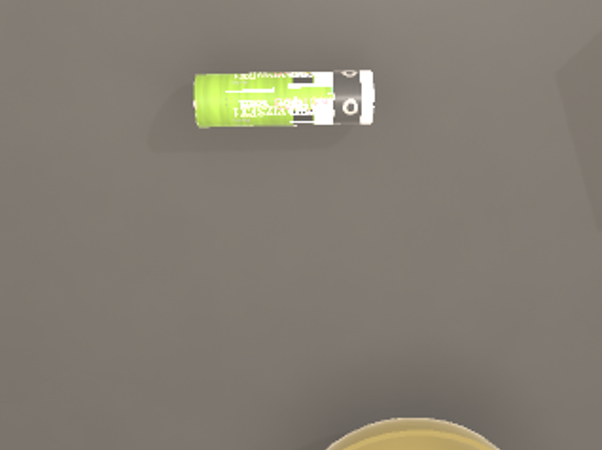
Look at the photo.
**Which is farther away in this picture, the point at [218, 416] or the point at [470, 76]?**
the point at [218, 416]

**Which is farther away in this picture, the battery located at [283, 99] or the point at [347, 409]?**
the point at [347, 409]

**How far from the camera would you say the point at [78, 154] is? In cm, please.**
35.9 cm

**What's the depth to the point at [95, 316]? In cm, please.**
39.2 cm

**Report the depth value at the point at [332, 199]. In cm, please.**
36.9 cm

